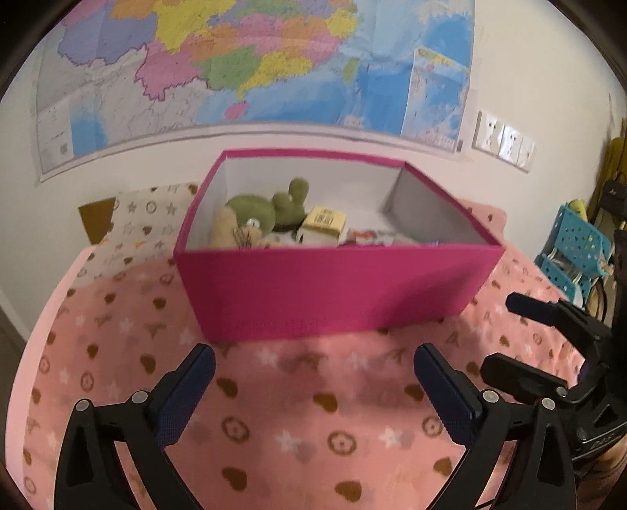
Looking at this photo, what's the depth of the spot at pixel (257,117)? No need to be exact. Don't use digits.

two hundred ninety-seven millimetres

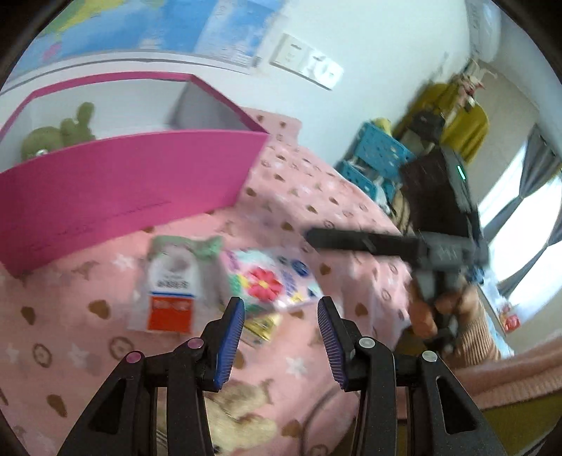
Looking at this photo, what's the depth of the spot at pixel (276,421)? No need to be exact. Don't use digits.

one hundred twenty-three millimetres

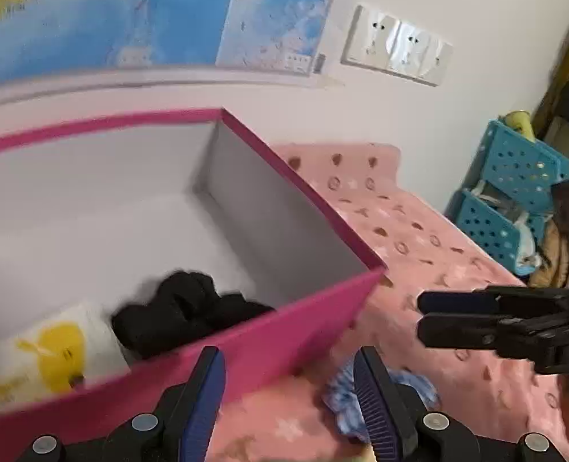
Looking at this photo, what's the depth of the spot at pixel (217,123)? No need to be exact. Don't use digits.

three hundred thirty-five millimetres

